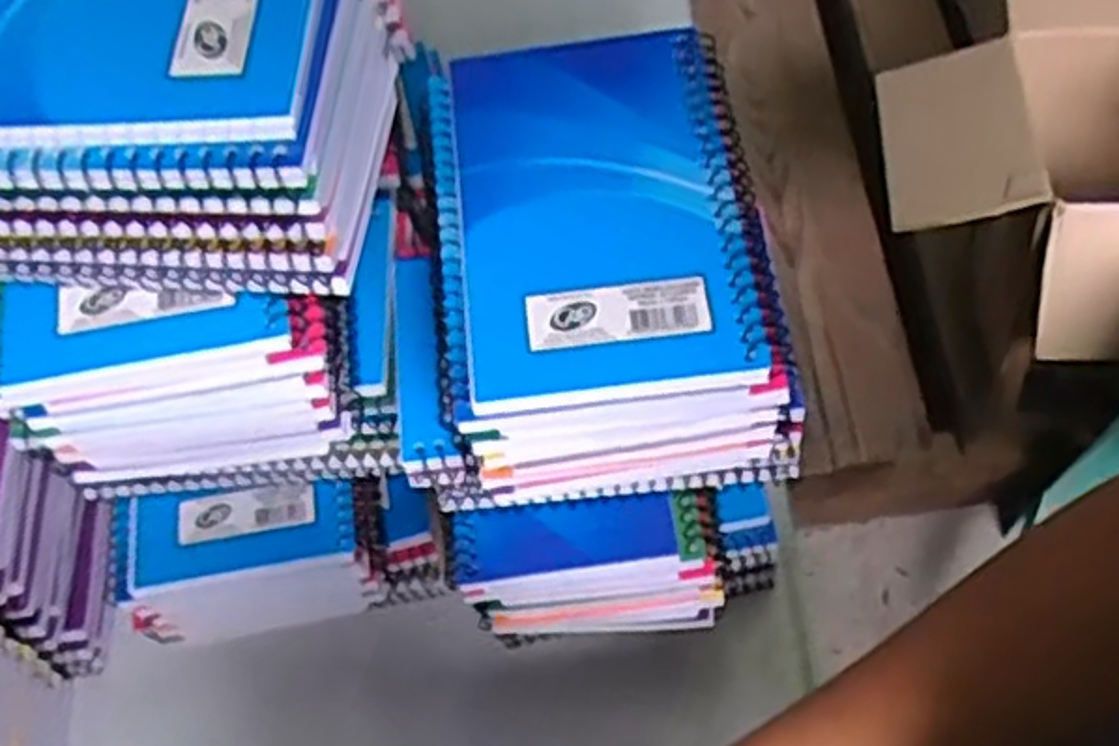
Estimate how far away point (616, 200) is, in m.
0.325
